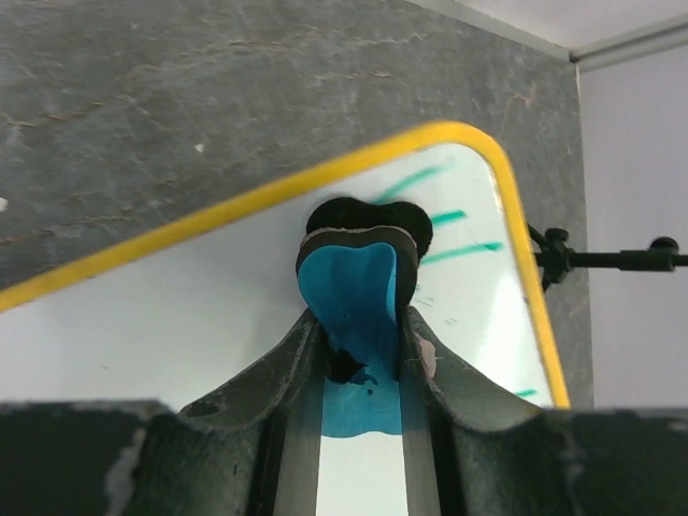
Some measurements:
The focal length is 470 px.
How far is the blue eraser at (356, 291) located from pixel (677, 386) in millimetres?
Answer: 669 mm
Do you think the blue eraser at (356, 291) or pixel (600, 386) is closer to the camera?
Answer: the blue eraser at (356, 291)
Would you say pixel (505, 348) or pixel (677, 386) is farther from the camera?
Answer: pixel (677, 386)
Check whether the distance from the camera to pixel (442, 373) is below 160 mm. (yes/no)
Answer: yes
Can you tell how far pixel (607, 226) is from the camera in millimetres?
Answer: 638 mm
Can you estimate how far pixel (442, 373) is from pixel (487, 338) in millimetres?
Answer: 76 mm
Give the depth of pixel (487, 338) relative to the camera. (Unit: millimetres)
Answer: 159 mm
